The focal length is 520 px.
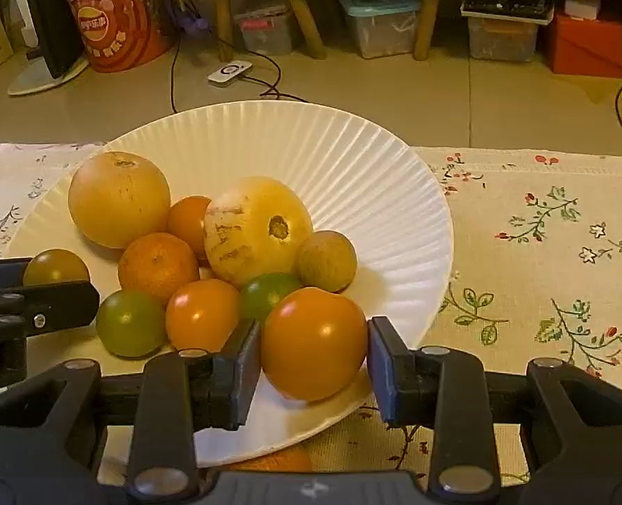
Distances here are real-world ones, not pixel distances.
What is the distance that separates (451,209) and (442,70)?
0.83 metres

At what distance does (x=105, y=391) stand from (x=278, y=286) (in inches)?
4.53

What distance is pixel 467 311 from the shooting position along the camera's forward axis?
218 millimetres

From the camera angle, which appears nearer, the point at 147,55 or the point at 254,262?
the point at 254,262

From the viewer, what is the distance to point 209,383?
0.329ft

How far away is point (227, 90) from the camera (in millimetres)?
1042

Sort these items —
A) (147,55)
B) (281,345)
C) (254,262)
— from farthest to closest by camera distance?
(147,55)
(254,262)
(281,345)

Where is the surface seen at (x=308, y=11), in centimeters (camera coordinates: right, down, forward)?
(-0.6, -50.9, 101.0)

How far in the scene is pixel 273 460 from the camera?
158 millimetres

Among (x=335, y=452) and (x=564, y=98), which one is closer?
(x=335, y=452)

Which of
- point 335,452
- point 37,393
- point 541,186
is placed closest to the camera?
point 37,393

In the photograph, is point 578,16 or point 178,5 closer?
point 578,16

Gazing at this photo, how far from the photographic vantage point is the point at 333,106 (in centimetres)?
94.7

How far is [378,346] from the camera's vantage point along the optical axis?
0.12 meters

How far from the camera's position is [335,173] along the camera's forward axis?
0.845 ft

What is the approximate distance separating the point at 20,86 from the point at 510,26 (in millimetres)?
1310

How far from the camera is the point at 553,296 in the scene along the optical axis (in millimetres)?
215

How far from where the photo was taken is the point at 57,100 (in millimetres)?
1183

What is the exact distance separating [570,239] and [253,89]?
35.26 inches

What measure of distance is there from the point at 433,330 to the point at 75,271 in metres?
0.15

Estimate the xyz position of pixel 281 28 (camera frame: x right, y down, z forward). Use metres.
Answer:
(-0.065, -0.495, 1.065)

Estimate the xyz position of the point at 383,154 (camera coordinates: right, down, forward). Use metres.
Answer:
(0.036, -0.048, 0.248)

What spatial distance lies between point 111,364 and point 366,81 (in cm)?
90.5
